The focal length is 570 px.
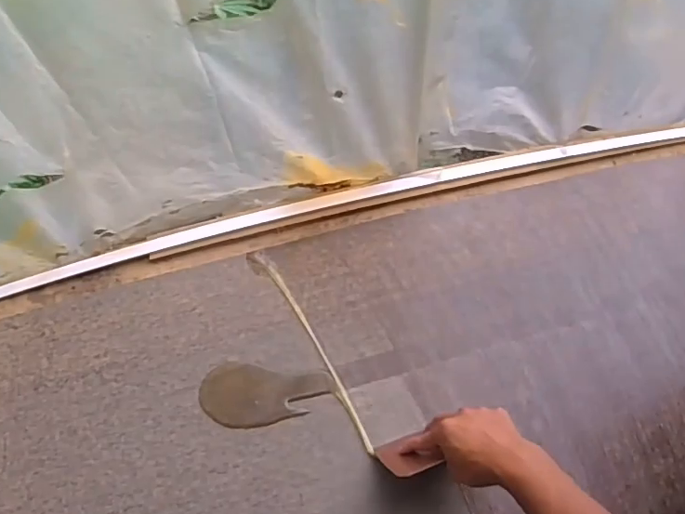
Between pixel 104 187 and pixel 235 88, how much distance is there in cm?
21.8

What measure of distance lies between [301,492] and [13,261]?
1.681 ft

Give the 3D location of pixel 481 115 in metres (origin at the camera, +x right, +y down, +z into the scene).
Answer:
(0.212, -0.214, 0.825)

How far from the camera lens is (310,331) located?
716mm

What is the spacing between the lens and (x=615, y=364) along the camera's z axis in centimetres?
69.5

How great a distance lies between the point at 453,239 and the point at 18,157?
0.562 meters

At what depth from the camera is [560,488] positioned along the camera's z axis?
1.417 ft

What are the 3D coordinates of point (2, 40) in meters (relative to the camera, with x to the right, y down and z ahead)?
(-0.268, -0.188, 0.384)

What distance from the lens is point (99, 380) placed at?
0.665 meters

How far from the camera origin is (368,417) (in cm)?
65.6

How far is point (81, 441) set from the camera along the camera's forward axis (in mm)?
622

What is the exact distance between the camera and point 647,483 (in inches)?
24.17

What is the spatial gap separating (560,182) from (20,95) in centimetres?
74.7

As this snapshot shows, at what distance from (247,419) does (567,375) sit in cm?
41.2

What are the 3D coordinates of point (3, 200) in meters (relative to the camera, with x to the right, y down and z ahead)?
(-0.406, -0.079, 0.606)

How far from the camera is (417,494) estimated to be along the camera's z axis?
609 millimetres

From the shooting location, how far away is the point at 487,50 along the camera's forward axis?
2.248ft
